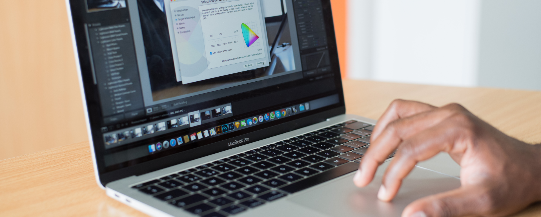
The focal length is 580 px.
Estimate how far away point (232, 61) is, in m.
0.645
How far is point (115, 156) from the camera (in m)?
0.561
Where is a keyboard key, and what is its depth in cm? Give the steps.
Position in the image: (321, 177)
Endpoints: (280, 189), (358, 164)
Apparent size = sqrt((358 - 280)**2 + (189 - 164)**2) = 82 px
Actual size ~ 7.8 cm
Distance from the camera = focal length * actual size / apparent size = 580 * 7.8 / 82 = 55.2 cm
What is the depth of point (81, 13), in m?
0.544
